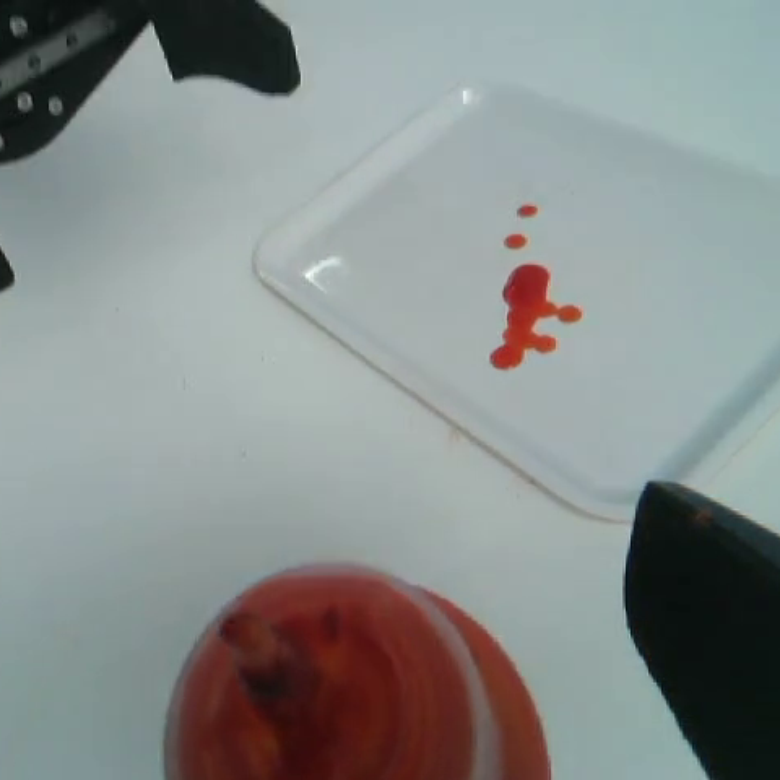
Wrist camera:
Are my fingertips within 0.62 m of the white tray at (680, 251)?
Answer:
yes
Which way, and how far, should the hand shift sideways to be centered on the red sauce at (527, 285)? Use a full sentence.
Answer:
To line the gripper up with the red sauce at (527, 285), it needs to move 0.119 m right.
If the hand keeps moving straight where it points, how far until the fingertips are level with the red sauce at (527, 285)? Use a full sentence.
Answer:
Only counting the approach direction, the red sauce at (527, 285) is forward of the fingertip plane by 0.277 m.
